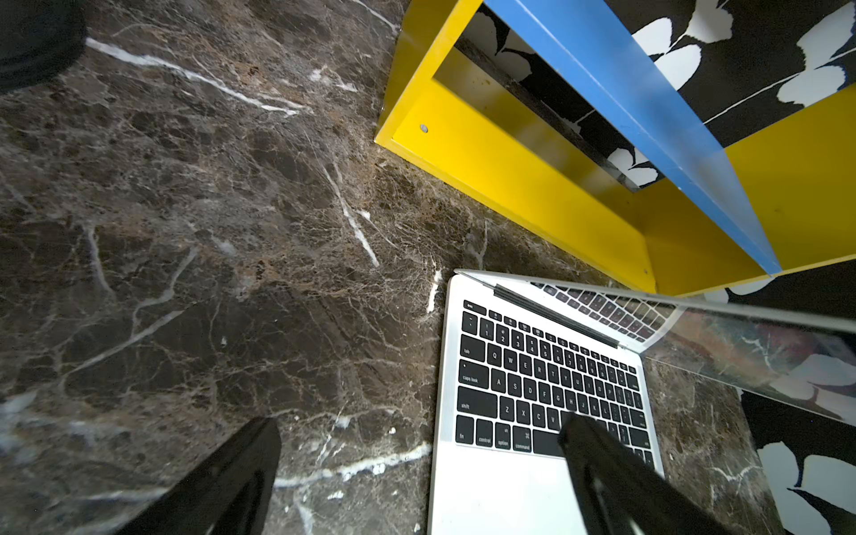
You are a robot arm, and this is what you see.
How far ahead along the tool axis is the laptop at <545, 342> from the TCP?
approximately 16.7 cm
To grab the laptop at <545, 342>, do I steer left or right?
right
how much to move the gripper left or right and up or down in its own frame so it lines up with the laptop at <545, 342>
right: 12.3 cm; down: 11.4 cm
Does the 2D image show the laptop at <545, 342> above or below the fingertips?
above
